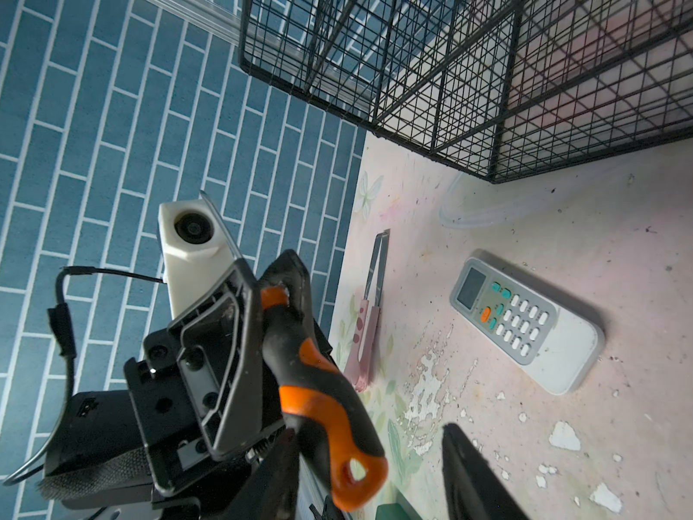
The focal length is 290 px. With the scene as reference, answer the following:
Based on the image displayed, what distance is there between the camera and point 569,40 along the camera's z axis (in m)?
0.250

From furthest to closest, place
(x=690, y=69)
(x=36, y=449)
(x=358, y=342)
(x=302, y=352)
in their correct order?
(x=36, y=449), (x=358, y=342), (x=690, y=69), (x=302, y=352)

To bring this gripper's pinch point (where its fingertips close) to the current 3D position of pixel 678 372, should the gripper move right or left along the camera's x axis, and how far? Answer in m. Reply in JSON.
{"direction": "right", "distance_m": 0.183}

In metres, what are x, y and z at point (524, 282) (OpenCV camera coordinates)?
(0.158, 0.019, 0.247)

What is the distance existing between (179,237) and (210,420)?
3.72 inches

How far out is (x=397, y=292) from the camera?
42.7cm

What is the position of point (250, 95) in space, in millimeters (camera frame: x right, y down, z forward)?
(-193, -315, 632)

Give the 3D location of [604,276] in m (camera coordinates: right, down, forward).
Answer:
(0.182, 0.011, 0.193)

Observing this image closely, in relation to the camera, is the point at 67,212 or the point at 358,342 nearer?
the point at 358,342

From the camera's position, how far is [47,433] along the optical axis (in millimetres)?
510

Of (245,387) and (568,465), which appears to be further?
(568,465)

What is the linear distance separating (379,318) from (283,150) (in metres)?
0.414

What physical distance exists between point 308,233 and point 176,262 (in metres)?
0.512

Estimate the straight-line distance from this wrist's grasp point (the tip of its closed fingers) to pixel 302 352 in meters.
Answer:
0.033

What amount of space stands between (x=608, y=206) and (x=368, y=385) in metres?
0.366

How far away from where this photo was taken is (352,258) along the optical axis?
23.66 inches

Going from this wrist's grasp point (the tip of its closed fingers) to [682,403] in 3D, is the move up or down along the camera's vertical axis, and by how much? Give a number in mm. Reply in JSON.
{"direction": "down", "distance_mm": 20}

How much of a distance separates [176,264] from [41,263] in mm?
522

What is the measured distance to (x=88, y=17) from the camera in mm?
537

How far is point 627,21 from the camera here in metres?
0.213

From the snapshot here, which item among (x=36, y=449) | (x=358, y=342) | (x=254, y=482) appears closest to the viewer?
(x=254, y=482)

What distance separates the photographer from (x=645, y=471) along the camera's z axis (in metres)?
0.153

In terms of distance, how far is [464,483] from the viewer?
2.62 inches

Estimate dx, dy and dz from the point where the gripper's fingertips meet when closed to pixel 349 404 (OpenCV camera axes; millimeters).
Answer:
(-5, -13, -4)

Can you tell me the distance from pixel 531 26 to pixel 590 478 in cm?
37.7

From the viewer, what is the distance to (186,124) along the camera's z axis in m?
0.589
